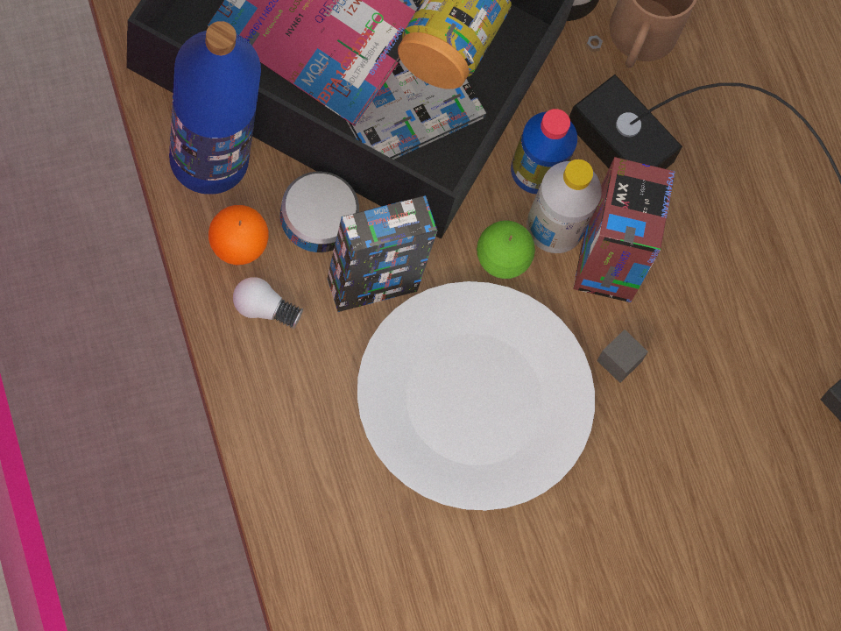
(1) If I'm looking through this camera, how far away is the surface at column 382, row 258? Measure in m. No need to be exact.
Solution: 2.7
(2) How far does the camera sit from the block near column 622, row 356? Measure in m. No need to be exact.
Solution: 2.8
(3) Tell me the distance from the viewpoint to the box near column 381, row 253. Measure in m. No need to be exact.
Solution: 2.7
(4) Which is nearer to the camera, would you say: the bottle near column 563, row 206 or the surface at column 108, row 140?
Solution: bottle near column 563, row 206
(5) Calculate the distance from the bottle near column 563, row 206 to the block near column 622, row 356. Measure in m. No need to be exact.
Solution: 0.2
